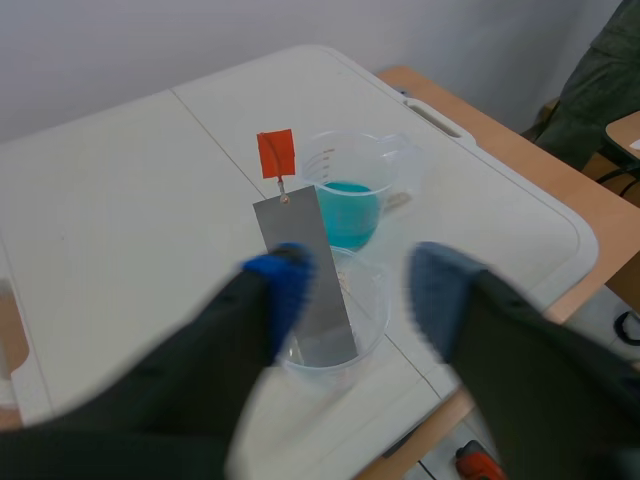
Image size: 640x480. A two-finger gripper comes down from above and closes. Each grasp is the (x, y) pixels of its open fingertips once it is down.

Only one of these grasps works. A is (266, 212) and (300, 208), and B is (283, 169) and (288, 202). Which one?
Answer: A

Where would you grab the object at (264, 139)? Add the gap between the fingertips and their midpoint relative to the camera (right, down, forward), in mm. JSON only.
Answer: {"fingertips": [[241, 165], [312, 161]], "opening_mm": 58, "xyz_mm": [-38, -71, 328]}

